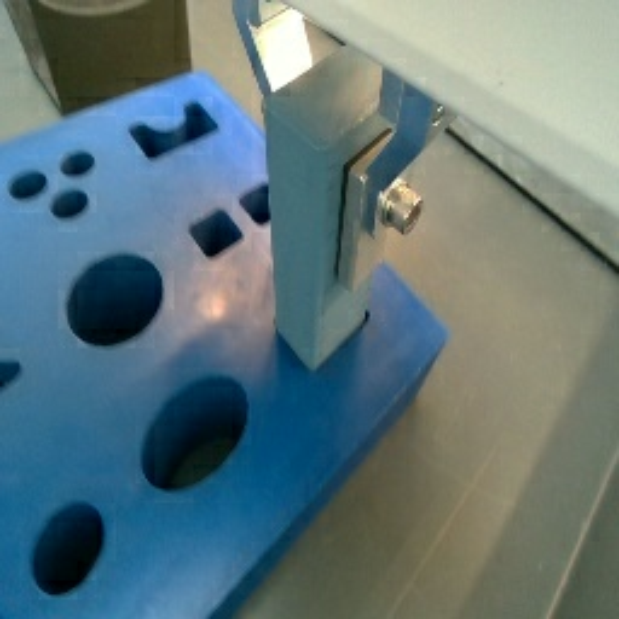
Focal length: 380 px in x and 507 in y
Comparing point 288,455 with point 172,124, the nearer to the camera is point 288,455.
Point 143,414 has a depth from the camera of 15.4 centimeters.
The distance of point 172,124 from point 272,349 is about 14.6 centimeters.
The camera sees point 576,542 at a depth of 20.1 centimeters.
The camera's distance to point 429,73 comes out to 6.8 centimeters.
